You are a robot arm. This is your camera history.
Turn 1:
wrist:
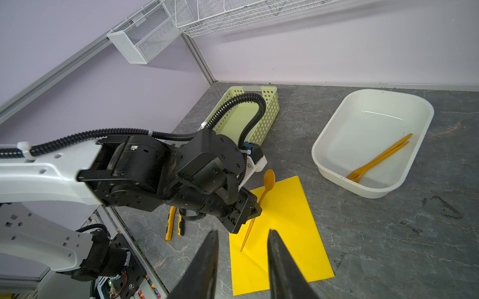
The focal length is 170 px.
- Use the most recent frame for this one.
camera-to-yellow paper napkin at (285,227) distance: 375 millimetres.
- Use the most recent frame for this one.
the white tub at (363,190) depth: 313 millimetres.
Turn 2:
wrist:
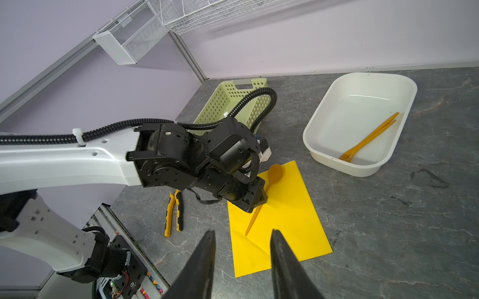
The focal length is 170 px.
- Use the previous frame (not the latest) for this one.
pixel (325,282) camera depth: 302 millimetres.
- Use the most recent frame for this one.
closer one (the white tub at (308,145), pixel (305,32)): The white tub at (308,145).
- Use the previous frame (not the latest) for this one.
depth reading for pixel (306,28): 519 millimetres.
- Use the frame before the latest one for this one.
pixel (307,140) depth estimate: 483 millimetres.
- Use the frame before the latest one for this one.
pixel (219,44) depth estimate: 749 millimetres.
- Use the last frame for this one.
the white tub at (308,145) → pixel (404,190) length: 186 millimetres.
